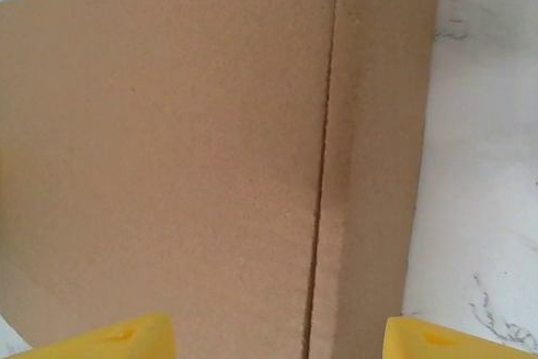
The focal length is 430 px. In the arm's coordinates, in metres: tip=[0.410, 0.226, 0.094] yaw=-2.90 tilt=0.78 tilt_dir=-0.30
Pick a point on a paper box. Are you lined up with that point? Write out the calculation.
Paper box: at (168, 122)
Going straight down, the gripper lands at: (366, 290)
Gap right in the picture ~ -0.071 m
Gap up in the picture ~ 0.049 m
Picture right, in the arm's axes = (cos(yaw), sin(yaw)) = (cos(-2.90), sin(-2.90)) = (-0.971, -0.239)
Picture up, in the arm's axes = (-sin(yaw), cos(yaw)) = (0.239, -0.971)
Move = gap right * picture right + gap up * picture up = -0.071 * (-0.971, -0.239) + 0.049 * (0.239, -0.971) = (0.081, -0.031) m
New position = tip + move = (0.410, 0.226) + (0.081, -0.031) = (0.491, 0.195) m
Distance to move = sqrt(0.081**2 + (-0.031)**2) = 0.087 m
Lined up (within 0.02 m)? 0.087 >= 0.02, so no
